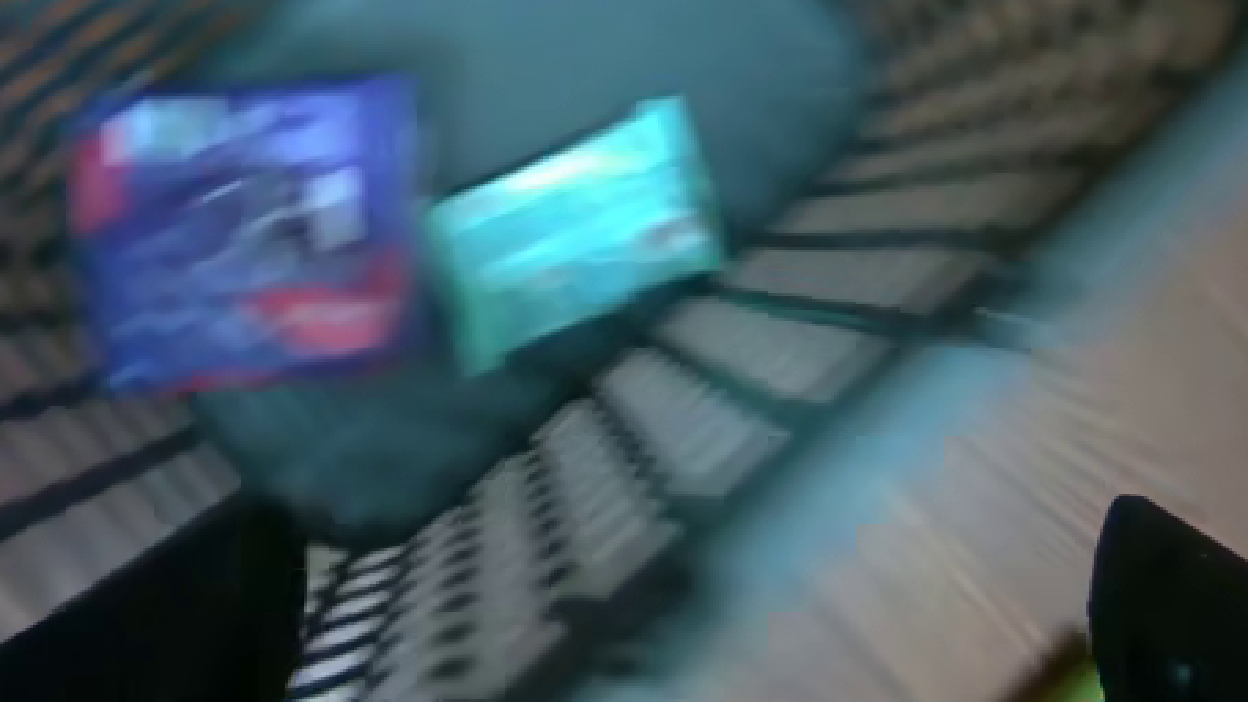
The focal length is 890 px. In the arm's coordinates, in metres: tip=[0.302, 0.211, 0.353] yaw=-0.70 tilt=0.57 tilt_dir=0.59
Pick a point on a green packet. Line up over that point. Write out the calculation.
Green packet: at (585, 228)
Spot straight below the gripper: (556, 361)
Offset right in the image: about 0.011 m
Offset up in the image: about 0.062 m
Image right, in the arm's axes = (cos(yaw), sin(yaw)) = (cos(-0.70), sin(-0.70)) = (0.765, -0.644)
Image up, in the arm's axes = (-sin(yaw), cos(yaw)) = (0.644, 0.765)
Move = offset right * image right + offset up * image up = 0.011 * (0.765, -0.644) + 0.062 * (0.644, 0.765) = (0.048, 0.040) m
Goal = tip + move = (0.302, 0.211) + (0.048, 0.040) = (0.350, 0.251) m
Length of the move = sqrt(0.048^2 + 0.040^2) = 0.062 m
Lined up to begin with (within 0.02 m)? 0.062 >= 0.02, so no
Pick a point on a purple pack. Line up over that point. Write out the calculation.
Purple pack: at (245, 187)
Spot straight below the gripper: (556, 361)
Offset right in the image: about -0.127 m
Offset up in the image: about 0.072 m
Image right, in the arm's axes = (cos(yaw), sin(yaw)) = (cos(-0.70), sin(-0.70)) = (0.765, -0.644)
Image up, in the arm's axes = (-sin(yaw), cos(yaw)) = (0.644, 0.765)
Move = offset right * image right + offset up * image up = -0.127 * (0.765, -0.644) + 0.072 * (0.644, 0.765) = (-0.051, 0.137) m
Goal = tip + move = (0.302, 0.211) + (-0.051, 0.137) = (0.251, 0.348) m
Length of the move = sqrt((-0.051)^2 + 0.137^2) = 0.146 m
Lined up to begin with (within 0.02 m)? 0.146 >= 0.02, so no
